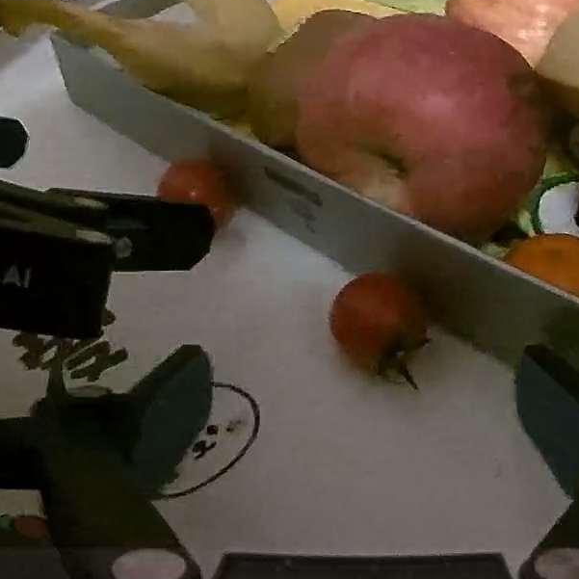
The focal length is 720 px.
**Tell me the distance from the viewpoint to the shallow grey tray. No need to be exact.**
Measured from the camera, the shallow grey tray is 170 mm away.

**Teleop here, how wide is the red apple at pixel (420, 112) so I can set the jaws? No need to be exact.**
Measured across, the red apple at pixel (420, 112) comes to 67 mm.

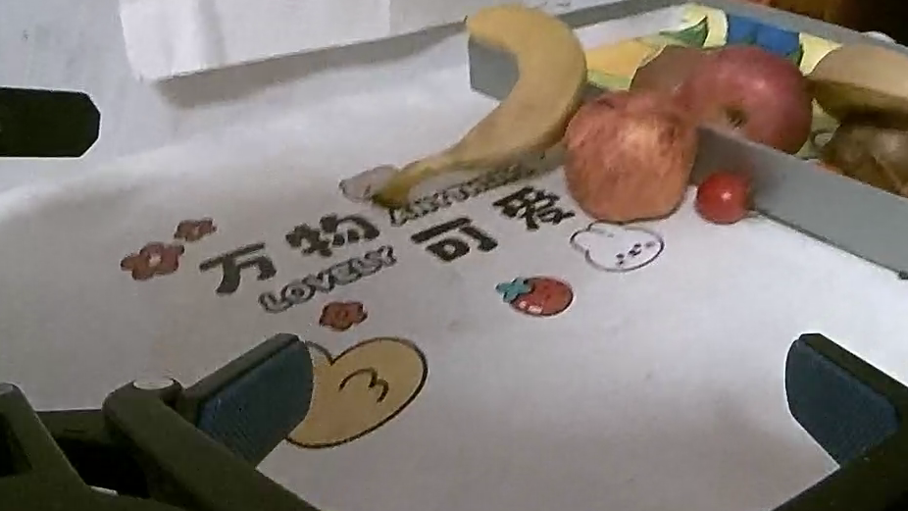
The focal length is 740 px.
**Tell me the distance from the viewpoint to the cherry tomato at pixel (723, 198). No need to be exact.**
Measured from the camera, the cherry tomato at pixel (723, 198) is 342 mm away.

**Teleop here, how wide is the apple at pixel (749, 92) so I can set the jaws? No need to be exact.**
Measured across, the apple at pixel (749, 92) comes to 45 mm.

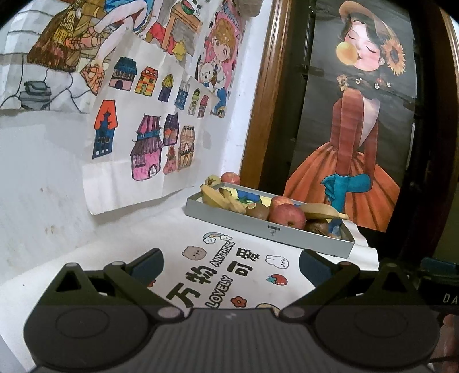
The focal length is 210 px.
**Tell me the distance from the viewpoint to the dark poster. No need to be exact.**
Measured from the camera, the dark poster is 854 mm away.

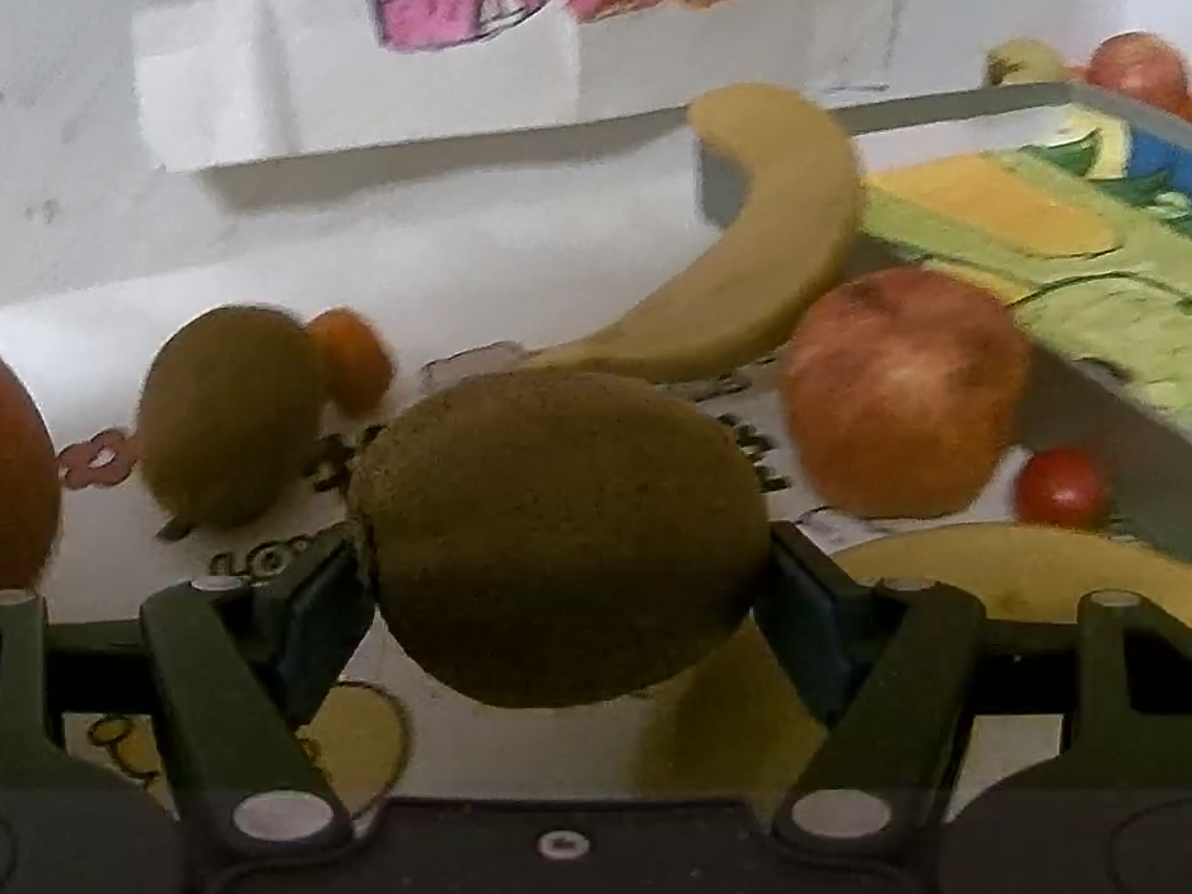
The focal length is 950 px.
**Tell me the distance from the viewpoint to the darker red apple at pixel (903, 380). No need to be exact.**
Measured from the camera, the darker red apple at pixel (903, 380) is 202 mm away.

